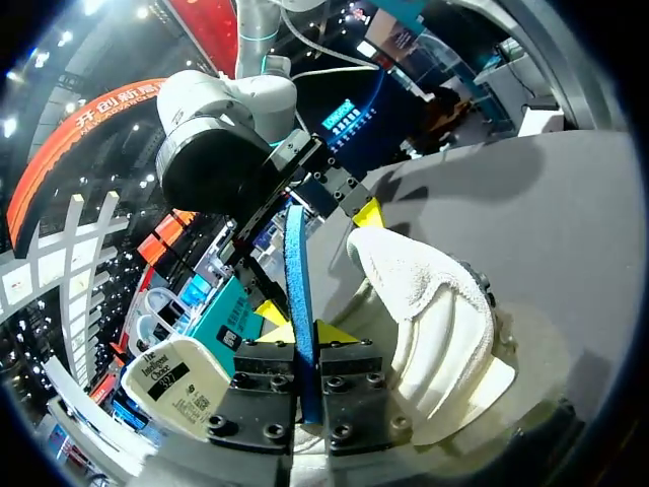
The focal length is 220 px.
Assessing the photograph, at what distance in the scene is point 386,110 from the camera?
2.176 metres

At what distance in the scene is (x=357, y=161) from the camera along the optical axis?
224.2cm

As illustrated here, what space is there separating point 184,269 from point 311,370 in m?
7.360

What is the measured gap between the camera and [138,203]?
4.778 meters

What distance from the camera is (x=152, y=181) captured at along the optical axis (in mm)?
4764

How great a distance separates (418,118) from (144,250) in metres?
8.017

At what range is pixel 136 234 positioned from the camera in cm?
526.9

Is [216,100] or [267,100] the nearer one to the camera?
[216,100]

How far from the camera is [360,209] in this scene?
0.436 ft

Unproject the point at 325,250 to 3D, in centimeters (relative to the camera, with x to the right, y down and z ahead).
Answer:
(2.2, 2.1, 59.8)

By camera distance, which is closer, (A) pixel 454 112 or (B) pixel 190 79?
(B) pixel 190 79

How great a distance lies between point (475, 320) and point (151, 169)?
22.184ft

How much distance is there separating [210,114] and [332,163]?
0.136 metres

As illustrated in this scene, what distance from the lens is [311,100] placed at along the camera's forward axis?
74.68 inches

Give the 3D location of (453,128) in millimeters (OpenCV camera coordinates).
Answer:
(2034, -1700, 2381)

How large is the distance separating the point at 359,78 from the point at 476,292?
2744 millimetres

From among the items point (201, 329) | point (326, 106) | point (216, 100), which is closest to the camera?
point (216, 100)

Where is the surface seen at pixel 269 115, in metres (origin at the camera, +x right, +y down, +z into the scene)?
(-0.067, -0.180, 0.260)

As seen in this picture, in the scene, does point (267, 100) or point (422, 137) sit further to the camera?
point (422, 137)

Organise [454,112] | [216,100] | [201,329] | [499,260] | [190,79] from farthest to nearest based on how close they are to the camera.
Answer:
1. [454,112]
2. [201,329]
3. [190,79]
4. [216,100]
5. [499,260]

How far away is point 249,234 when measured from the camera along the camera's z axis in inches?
7.00

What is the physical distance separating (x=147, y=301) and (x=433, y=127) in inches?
279.30

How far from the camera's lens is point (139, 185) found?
4.364 metres
